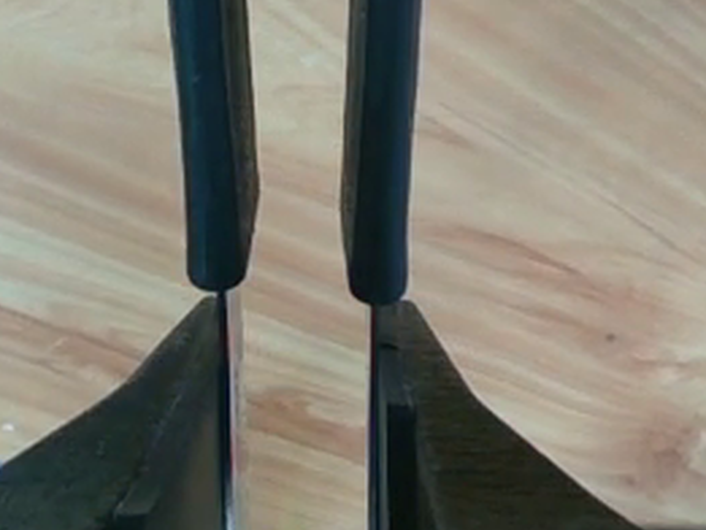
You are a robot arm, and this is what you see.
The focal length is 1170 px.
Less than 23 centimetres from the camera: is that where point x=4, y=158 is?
No
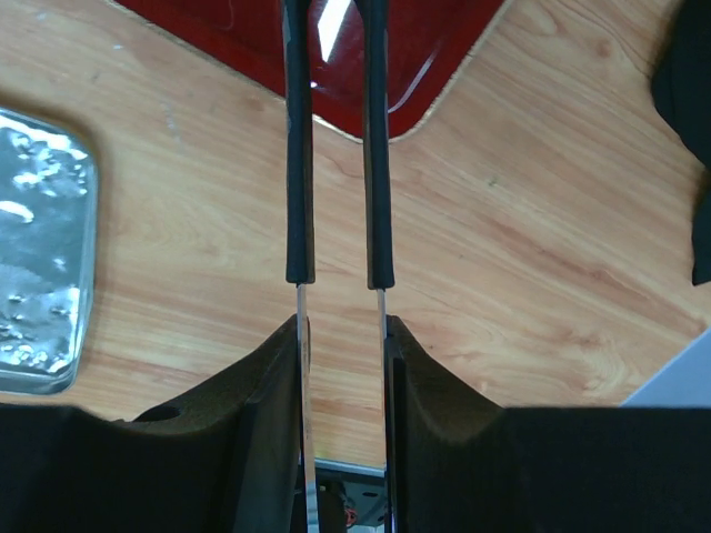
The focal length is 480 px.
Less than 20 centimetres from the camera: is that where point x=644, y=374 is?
No
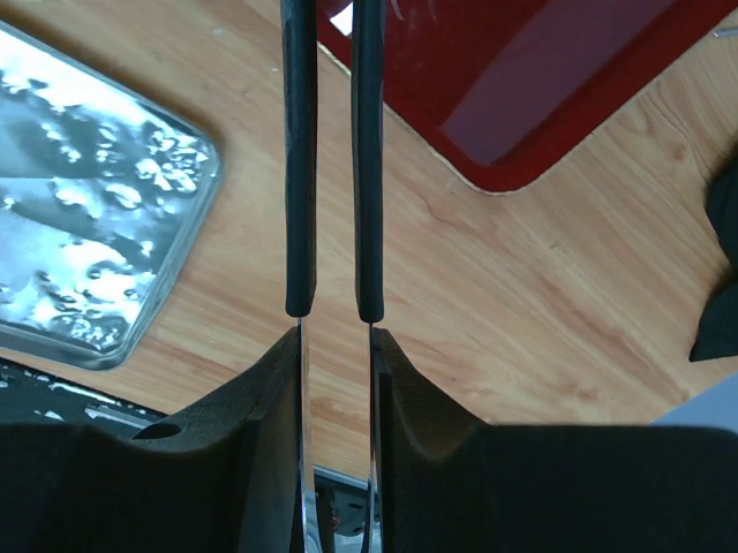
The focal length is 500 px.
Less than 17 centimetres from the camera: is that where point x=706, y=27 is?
No
